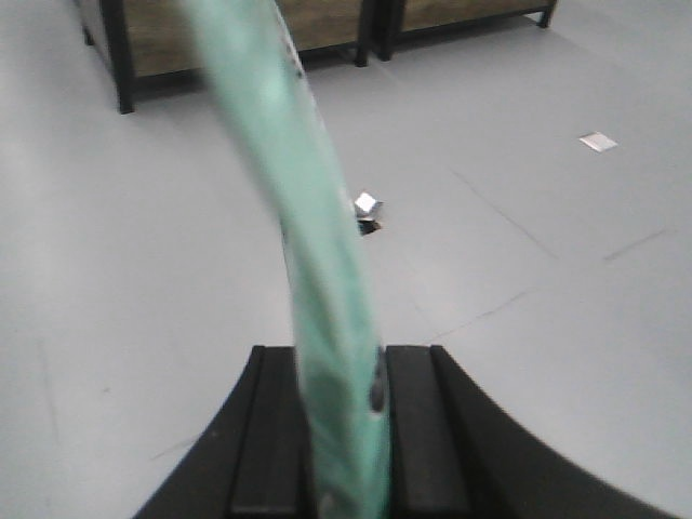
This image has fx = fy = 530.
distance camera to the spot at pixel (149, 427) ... 1.1 metres
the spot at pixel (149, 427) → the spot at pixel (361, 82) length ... 1.7 metres
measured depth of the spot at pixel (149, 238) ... 1.5 metres
